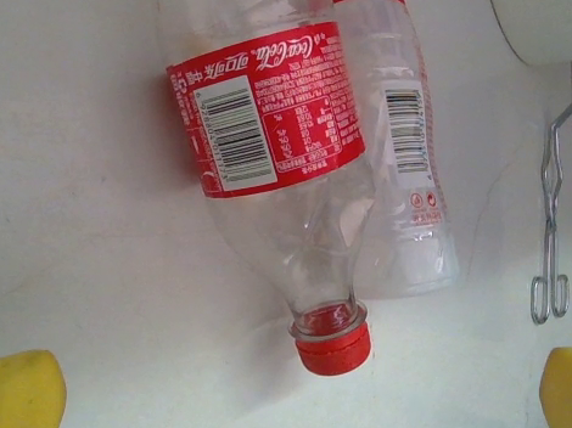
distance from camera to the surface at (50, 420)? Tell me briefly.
From the viewpoint of this photo, the surface at (50, 420) is 9.3 centimeters away.
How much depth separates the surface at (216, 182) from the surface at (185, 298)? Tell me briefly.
The range offset of the surface at (185, 298) beyond the surface at (216, 182) is 2.8 centimeters.
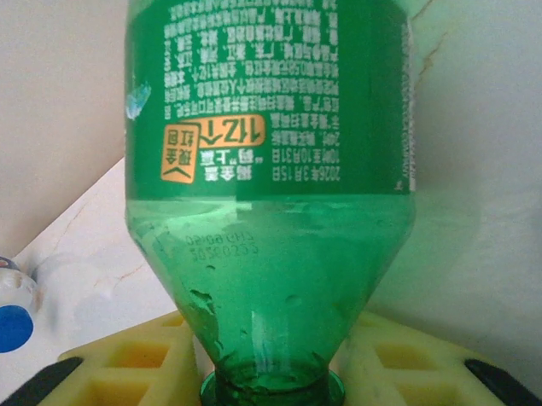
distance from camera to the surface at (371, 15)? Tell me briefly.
From the viewpoint of this photo, the surface at (371, 15) is 6.1 centimeters away.
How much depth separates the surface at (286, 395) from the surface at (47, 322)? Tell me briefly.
The range offset of the surface at (47, 322) beyond the surface at (286, 395) is 21.7 centimeters.
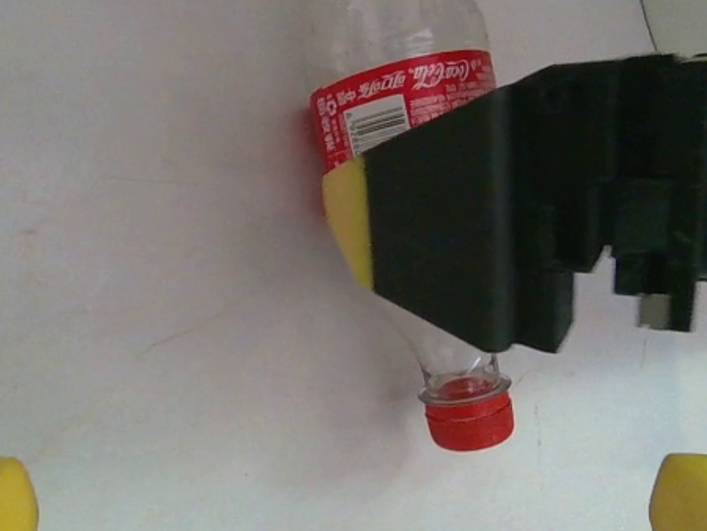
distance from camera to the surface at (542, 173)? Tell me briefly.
From the viewpoint of this photo, the surface at (542, 173) is 13.4 centimeters away.
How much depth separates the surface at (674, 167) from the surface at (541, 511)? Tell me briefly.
The range offset of the surface at (541, 511) beyond the surface at (674, 167) is 17.2 centimeters.
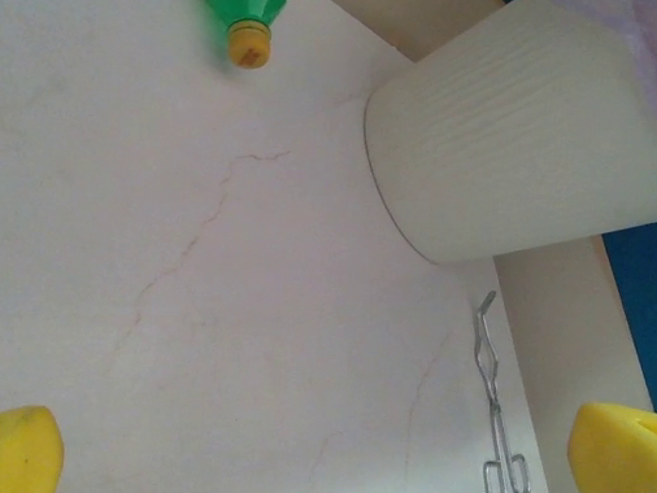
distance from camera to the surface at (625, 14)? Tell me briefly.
From the viewpoint of this photo, the surface at (625, 14) is 35.9 centimeters away.
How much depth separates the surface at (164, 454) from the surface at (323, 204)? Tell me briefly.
The range offset of the surface at (323, 204) beyond the surface at (164, 454) is 17.6 centimeters.
